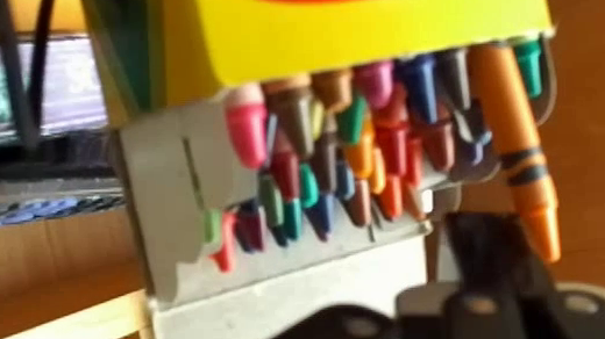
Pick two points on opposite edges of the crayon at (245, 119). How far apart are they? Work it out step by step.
Actual size ≈ 1.3 cm
Endpoints: (243, 85), (250, 167)
Apparent size = √((250 - 243)² + (167 - 85)²) = 82 px
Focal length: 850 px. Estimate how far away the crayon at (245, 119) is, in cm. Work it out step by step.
Distance from the camera = focal length · actual size / apparent size = 850 · 1.3 / 82 = 13.5 cm
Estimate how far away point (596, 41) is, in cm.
54.2
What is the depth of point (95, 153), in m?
0.275
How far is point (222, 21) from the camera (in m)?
0.132
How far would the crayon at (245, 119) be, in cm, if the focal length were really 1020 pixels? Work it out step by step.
Distance from the camera = focal length · actual size / apparent size = 1020 · 1.3 / 82 = 16.2 cm
